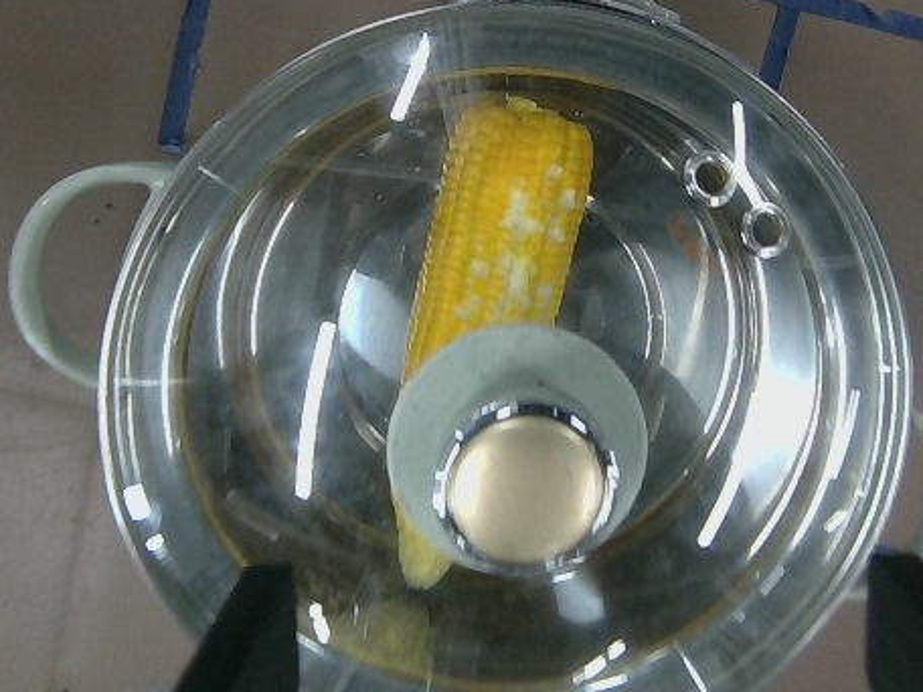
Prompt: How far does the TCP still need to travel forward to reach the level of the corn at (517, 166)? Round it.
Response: The corn at (517, 166) is 6 in ahead.

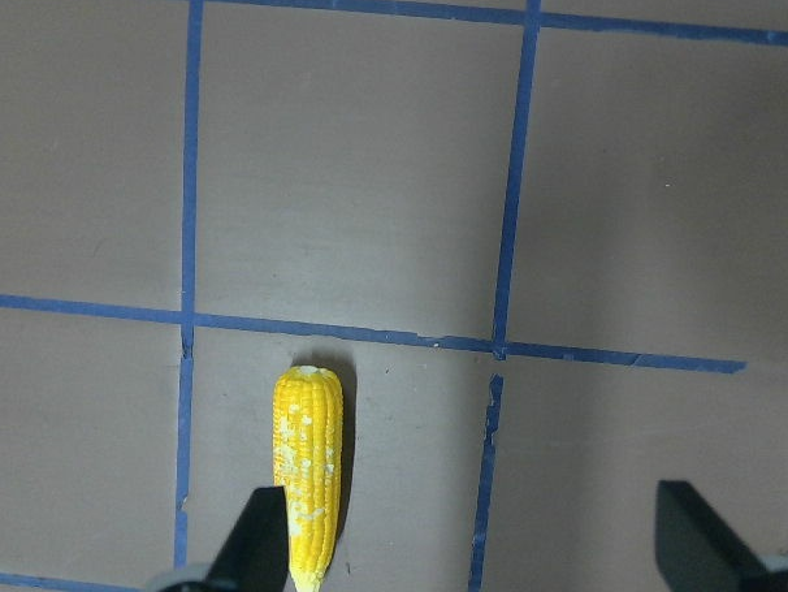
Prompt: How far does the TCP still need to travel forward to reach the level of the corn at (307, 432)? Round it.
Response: The corn at (307, 432) is 10 in ahead.

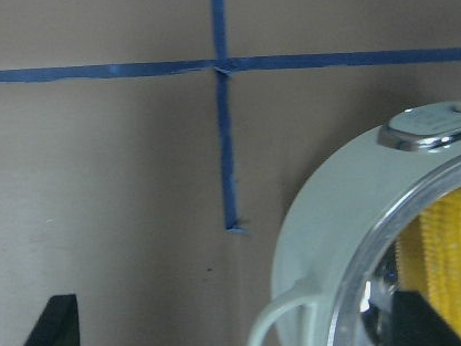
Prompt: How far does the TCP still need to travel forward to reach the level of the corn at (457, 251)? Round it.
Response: The corn at (457, 251) is 7 in ahead.

